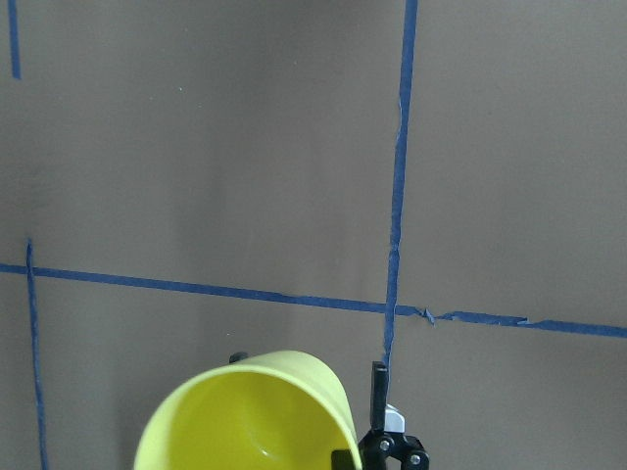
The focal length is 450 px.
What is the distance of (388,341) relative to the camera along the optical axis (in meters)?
0.445

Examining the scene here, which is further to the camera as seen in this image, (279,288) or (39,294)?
(39,294)

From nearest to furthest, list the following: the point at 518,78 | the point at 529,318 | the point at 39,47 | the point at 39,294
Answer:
the point at 518,78
the point at 529,318
the point at 39,47
the point at 39,294

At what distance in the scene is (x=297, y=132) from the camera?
0.428 meters

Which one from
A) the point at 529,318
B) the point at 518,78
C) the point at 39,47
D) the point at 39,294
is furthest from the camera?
the point at 39,294

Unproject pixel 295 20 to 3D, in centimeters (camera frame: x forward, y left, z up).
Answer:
(41.1, 1.8, 19.4)

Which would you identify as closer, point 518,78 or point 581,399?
point 518,78

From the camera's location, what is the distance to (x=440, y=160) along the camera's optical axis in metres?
0.409

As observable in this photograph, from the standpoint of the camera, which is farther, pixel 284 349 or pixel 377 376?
pixel 284 349

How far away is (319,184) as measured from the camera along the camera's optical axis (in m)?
0.432

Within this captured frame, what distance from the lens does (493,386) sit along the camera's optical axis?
1.422 ft

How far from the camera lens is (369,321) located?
1.461 ft

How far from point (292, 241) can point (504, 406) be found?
259 mm

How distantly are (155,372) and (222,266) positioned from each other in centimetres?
14.8

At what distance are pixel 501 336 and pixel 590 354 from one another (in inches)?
3.12

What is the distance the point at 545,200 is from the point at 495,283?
0.086 meters

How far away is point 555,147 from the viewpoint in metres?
0.390

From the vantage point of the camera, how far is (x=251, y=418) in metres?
0.228

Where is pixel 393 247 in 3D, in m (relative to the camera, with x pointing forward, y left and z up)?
(0.429, -0.075, -0.013)

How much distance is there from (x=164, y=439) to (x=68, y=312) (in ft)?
1.241

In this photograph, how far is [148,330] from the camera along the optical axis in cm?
49.1

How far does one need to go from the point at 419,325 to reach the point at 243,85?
28.5cm

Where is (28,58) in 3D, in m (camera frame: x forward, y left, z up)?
(0.465, 0.295, 0.181)
